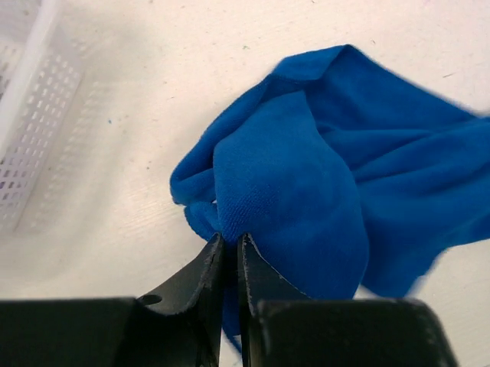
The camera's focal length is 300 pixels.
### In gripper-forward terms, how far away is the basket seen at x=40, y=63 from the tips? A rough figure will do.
12 cm

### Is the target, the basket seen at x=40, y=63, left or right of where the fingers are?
left

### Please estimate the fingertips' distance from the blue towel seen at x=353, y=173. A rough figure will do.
16 cm

